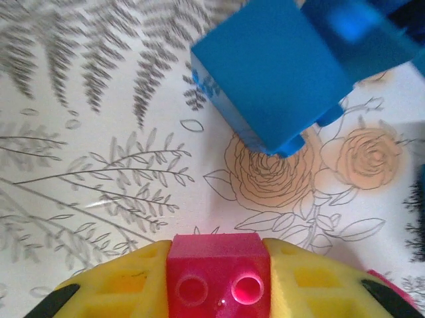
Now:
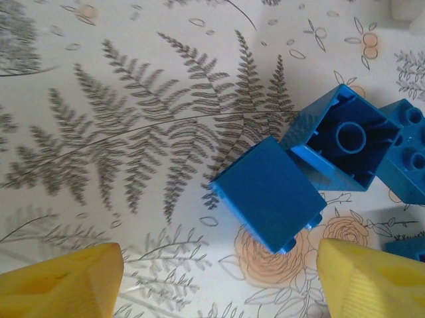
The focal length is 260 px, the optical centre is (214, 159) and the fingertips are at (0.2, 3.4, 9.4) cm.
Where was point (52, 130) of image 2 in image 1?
out of view
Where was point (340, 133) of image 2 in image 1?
out of view
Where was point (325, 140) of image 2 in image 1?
out of view
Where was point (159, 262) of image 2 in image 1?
[129, 173]
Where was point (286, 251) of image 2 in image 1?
[290, 151]
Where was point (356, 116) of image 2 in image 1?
out of view
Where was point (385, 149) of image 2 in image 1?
out of view
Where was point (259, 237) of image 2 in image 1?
[252, 130]
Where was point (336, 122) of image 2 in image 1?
out of view
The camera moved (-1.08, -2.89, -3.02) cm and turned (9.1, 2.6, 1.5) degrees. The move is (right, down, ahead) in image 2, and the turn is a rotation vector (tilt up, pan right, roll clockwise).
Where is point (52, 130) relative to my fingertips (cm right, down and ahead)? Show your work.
Match in image 1: out of view, so can't triangulate
Estimated depth ~ 13.0 cm
Right of the camera = (x - centre x) * depth / focal length = (52 - 214) * 13.0 / 260 = -8.1 cm
Down from the camera = (y - centre y) * depth / focal length = (130 - 159) * 13.0 / 260 = -1.4 cm
Offset = (right, down, depth) - fingertips = (-8.1, -1.4, 13.0) - (0.2, 3.4, 9.4) = (-8.3, -4.8, 3.6) cm
Between the fingers? no
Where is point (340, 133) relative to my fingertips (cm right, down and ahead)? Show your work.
Match in image 1: out of view, so can't triangulate
Estimated depth ~ 11.2 cm
Right of the camera = (x - centre x) * depth / focal length = (340 - 214) * 11.2 / 260 = 5.4 cm
Down from the camera = (y - centre y) * depth / focal length = (133 - 159) * 11.2 / 260 = -1.1 cm
Offset = (right, down, depth) - fingertips = (5.4, -1.1, 11.2) - (0.2, 3.4, 9.4) = (5.2, -4.5, 1.8) cm
Between the fingers? no
